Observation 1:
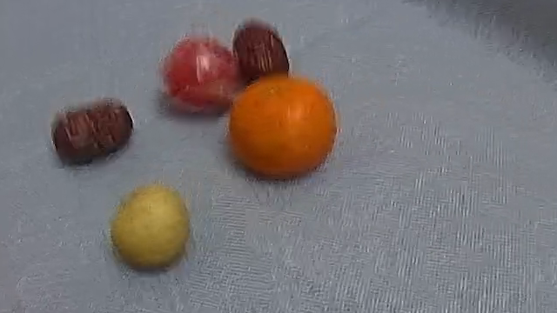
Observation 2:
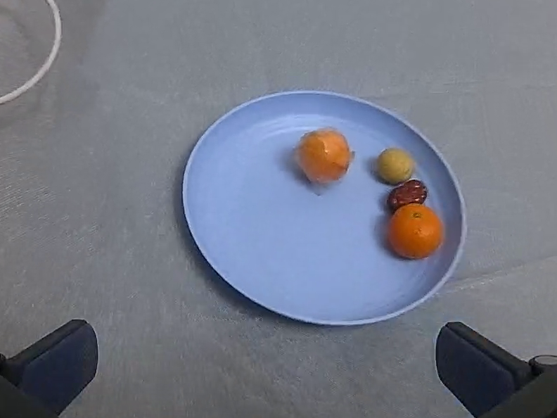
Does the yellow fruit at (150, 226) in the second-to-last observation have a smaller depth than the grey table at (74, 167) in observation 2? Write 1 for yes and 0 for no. 1
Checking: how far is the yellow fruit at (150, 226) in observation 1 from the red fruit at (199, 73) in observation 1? ~73 mm.
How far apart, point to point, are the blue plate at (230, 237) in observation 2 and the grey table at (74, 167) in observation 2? ~110 mm.
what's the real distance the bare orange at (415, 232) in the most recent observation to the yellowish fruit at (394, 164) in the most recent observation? ~63 mm.
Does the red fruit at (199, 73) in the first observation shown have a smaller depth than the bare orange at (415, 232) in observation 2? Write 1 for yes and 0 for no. 1
